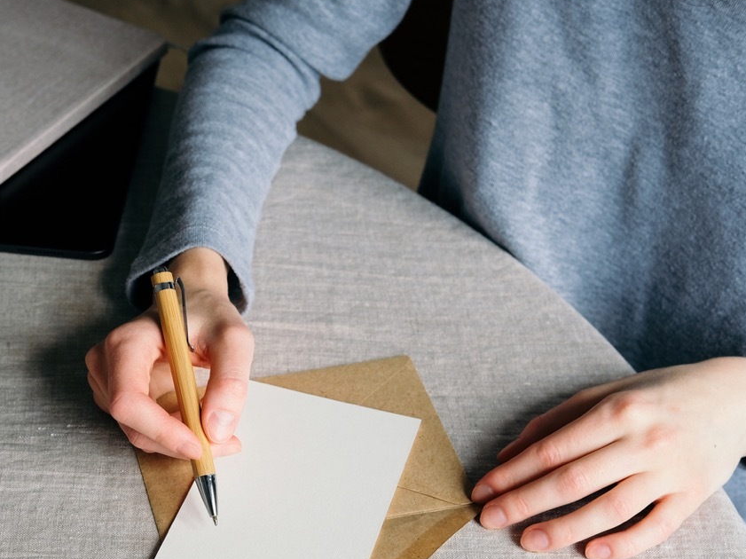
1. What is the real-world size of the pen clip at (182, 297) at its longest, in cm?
4.5cm
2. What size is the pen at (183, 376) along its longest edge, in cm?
13.0cm
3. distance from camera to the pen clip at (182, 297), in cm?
64.9cm
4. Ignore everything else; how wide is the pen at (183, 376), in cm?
1.0cm
